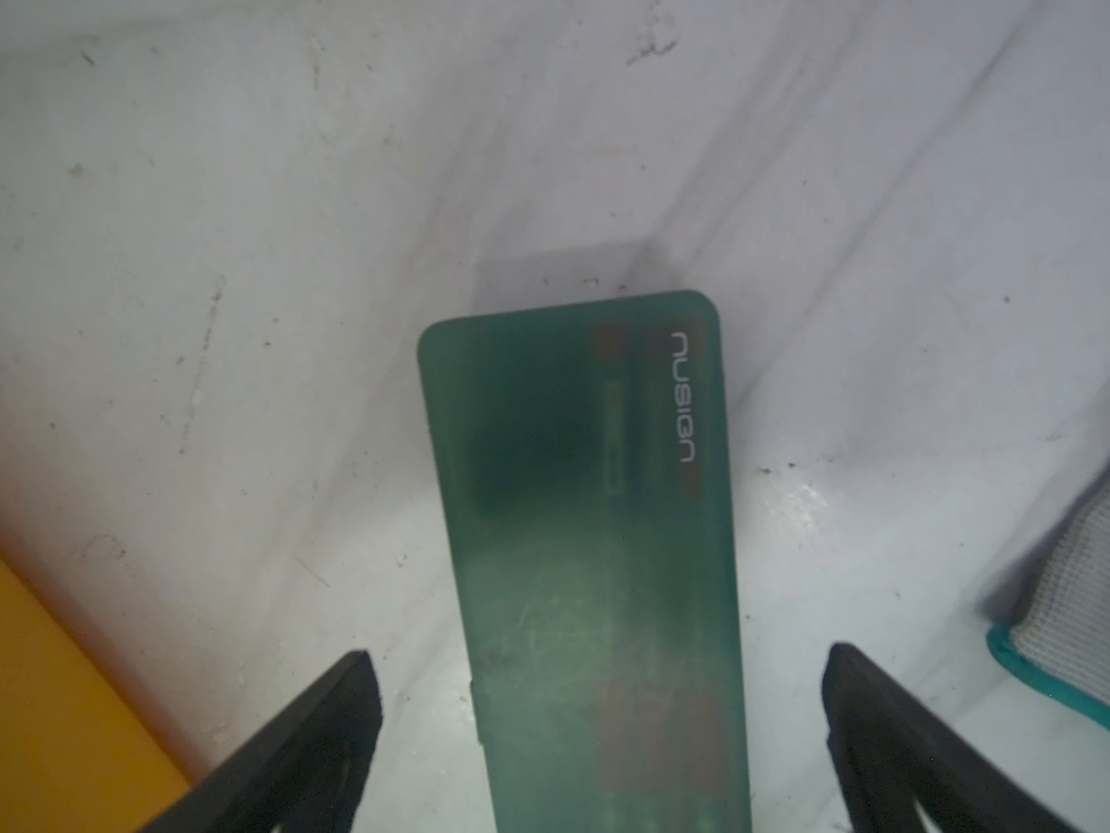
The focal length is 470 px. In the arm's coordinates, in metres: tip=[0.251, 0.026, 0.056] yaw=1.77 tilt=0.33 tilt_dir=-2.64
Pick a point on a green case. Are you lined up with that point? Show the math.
Green case: pixel (586, 505)
Where the gripper would land: (604, 616)
Gap right in the image ≈ -0.005 m
Gap up in the image ≈ 0.026 m
Image right, in the arm's axes = (cos(yaw), sin(yaw)) = (cos(1.77), sin(1.77)) = (-0.198, 0.980)
Image up, in the arm's axes = (-sin(yaw), cos(yaw)) = (-0.980, -0.198)
Move = gap right * image right + gap up * image up = -0.005 * (-0.198, 0.980) + 0.026 * (-0.980, -0.198) = (-0.024, -0.010) m
Goal = tip + move = (0.251, 0.026) + (-0.024, -0.010) = (0.227, 0.016) m
Distance to move = sqrt((-0.024)^2 + (-0.010)^2) = 0.026 m
Lined up (within 0.02 m)? 0.026 >= 0.02, so no
